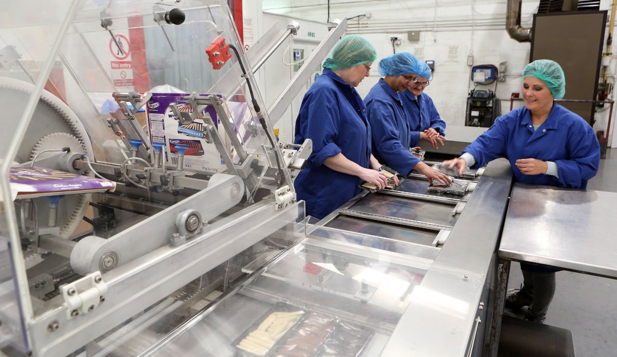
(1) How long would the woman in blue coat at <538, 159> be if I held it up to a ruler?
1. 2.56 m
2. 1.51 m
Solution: 2
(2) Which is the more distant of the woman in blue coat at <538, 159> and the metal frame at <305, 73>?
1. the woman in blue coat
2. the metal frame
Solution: 1
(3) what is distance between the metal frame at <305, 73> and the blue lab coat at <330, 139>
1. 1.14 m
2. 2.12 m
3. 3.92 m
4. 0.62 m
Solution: 4
